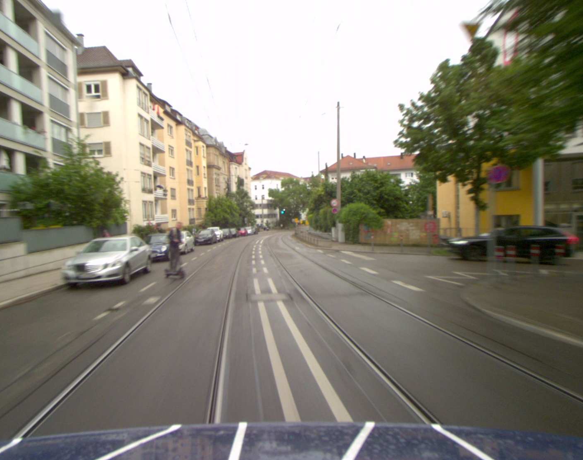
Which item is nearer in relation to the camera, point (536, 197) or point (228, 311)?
point (228, 311)

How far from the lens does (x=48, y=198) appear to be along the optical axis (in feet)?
59.5

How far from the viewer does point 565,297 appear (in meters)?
9.92

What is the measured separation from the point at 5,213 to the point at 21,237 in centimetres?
733

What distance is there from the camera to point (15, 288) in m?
10.4

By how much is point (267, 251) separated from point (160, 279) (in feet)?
37.3

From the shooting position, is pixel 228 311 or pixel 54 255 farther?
pixel 54 255

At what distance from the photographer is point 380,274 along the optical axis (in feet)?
44.0

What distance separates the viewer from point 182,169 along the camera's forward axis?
51715 millimetres

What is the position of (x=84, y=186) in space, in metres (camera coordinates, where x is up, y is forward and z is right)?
(2.17, 17.42, -10.29)

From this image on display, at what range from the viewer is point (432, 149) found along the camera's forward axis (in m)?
20.0

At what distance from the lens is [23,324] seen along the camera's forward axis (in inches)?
266

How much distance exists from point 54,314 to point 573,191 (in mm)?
28874

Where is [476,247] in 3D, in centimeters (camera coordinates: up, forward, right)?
(-78, 1776, 795)

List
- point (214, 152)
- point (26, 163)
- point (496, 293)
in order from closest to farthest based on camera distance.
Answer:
point (496, 293) < point (26, 163) < point (214, 152)

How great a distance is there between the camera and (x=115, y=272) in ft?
33.9

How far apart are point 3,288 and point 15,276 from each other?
132cm

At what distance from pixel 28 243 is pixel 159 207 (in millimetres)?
30282

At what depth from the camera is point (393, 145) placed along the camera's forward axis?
21203 millimetres

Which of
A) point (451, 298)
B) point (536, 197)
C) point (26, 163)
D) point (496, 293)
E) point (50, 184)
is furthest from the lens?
point (536, 197)

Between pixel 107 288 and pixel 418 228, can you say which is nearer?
pixel 107 288

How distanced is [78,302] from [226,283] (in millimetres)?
4176

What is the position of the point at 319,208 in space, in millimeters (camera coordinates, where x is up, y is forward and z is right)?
(2501, 43949, 2860)
